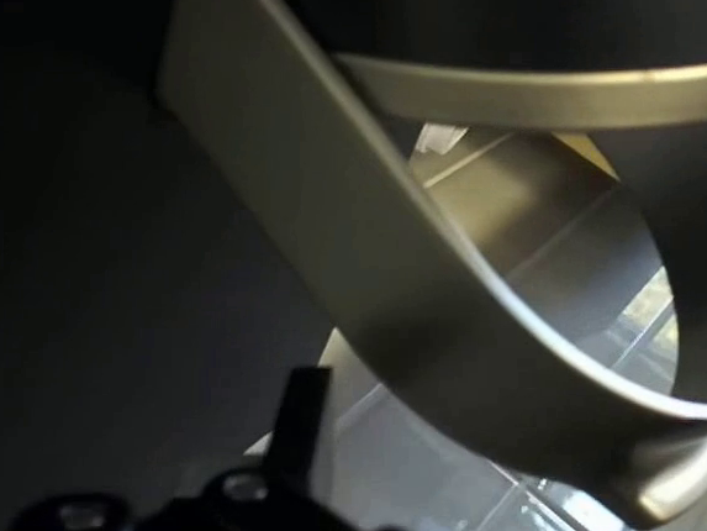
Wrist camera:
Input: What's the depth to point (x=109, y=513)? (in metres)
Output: 0.11 m.
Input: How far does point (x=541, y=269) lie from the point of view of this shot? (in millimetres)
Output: 676 mm.
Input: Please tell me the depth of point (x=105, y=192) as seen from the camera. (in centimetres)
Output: 17 cm.
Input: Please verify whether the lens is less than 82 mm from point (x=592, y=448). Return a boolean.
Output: False
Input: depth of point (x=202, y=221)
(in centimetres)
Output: 20 cm.
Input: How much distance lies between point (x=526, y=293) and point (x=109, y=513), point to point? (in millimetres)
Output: 565 mm.
